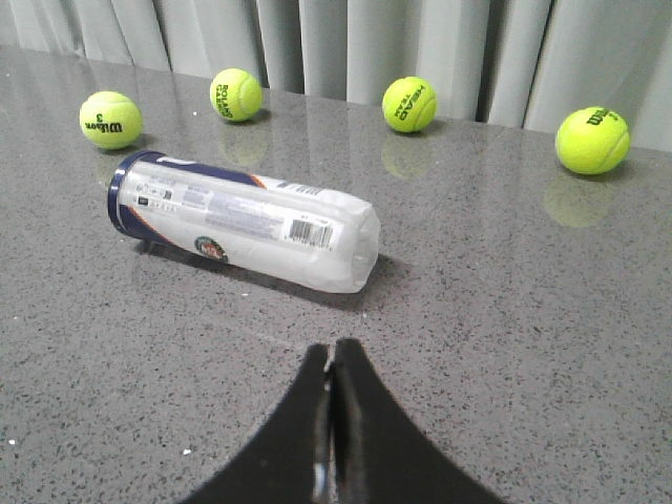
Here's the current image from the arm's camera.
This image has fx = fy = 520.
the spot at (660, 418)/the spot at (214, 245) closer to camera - The spot at (660, 418).
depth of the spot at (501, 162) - 22.5 inches.
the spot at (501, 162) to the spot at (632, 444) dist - 13.9 inches.
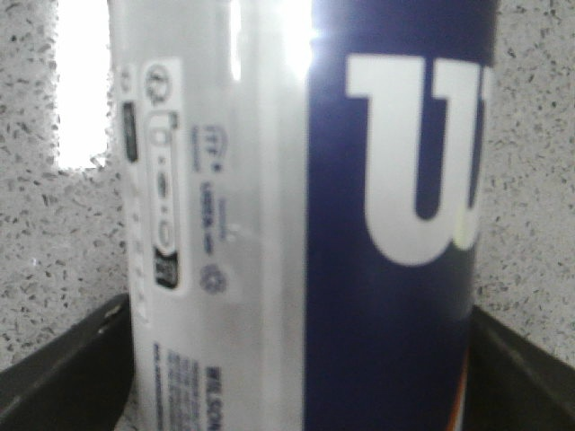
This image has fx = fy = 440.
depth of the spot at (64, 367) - 3.1 inches.
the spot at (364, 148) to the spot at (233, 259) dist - 1.0 inches.
